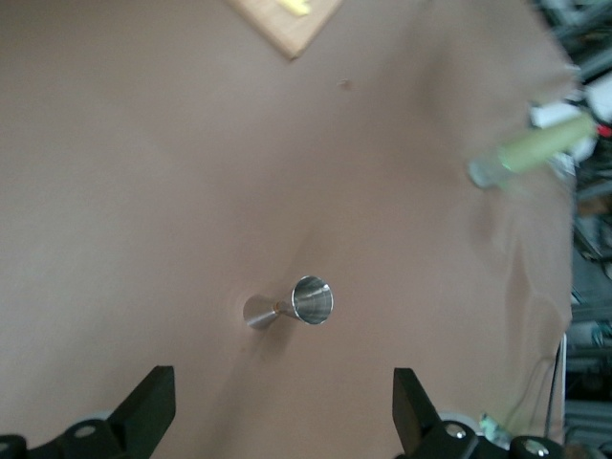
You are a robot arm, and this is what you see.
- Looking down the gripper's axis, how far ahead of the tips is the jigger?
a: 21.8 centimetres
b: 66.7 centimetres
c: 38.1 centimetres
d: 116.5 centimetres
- a
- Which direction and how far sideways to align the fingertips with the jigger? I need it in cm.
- Right 1.0 centimetres
